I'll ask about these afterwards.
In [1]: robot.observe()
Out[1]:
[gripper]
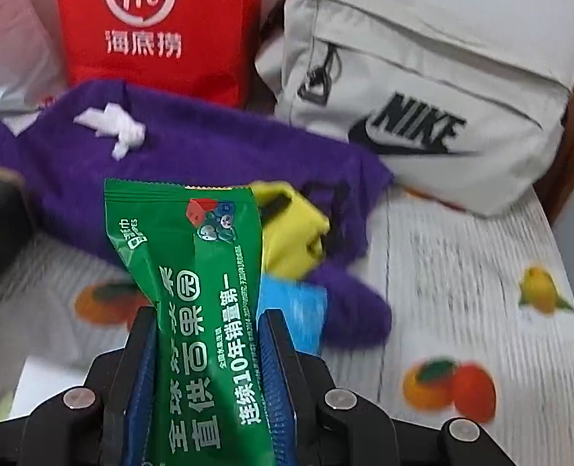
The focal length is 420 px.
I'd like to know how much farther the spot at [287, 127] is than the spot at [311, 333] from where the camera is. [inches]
7.5
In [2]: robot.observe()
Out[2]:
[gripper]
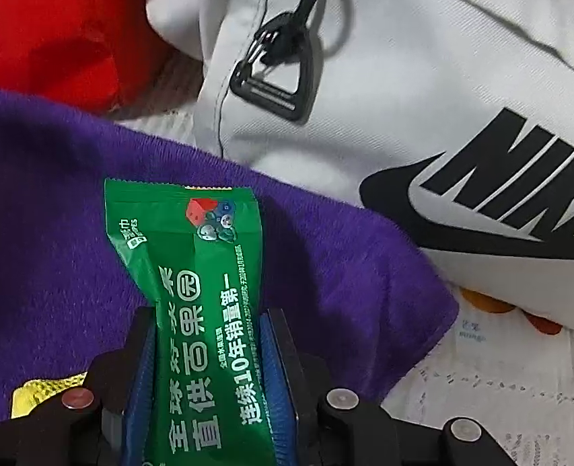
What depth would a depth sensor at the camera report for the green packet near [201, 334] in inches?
4.3
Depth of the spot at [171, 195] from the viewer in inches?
5.2
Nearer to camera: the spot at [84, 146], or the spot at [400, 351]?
spot at [400, 351]
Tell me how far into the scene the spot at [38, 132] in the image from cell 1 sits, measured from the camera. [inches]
14.3
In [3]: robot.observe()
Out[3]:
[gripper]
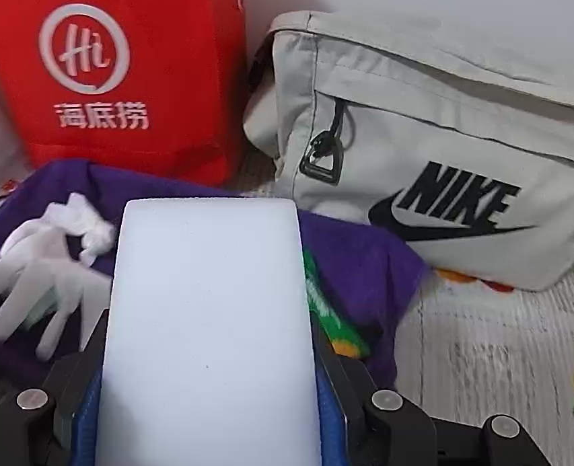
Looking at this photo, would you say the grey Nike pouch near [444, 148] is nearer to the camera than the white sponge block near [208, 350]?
no
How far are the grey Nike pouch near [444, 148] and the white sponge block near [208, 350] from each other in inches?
9.8
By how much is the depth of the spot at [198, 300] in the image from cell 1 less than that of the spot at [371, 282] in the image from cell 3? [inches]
7.3
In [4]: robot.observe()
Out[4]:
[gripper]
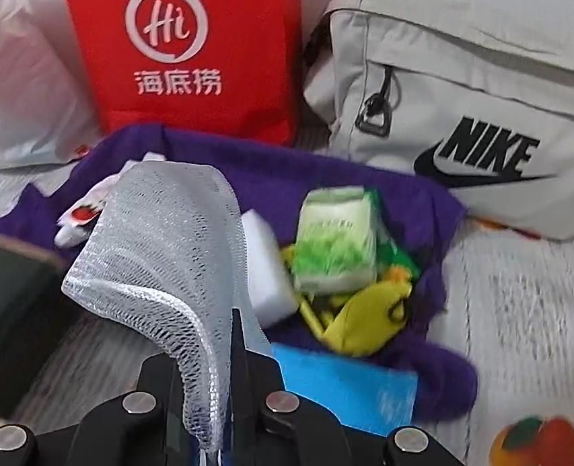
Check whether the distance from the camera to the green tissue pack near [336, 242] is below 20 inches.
yes
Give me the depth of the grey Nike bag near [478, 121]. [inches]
12.8
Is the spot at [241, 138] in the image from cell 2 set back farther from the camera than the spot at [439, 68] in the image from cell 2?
yes
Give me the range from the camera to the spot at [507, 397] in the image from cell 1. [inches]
10.9
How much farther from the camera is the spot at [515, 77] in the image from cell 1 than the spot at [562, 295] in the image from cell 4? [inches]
2.0
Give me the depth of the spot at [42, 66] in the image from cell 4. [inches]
14.9
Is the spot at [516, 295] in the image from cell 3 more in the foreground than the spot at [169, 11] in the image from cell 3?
no
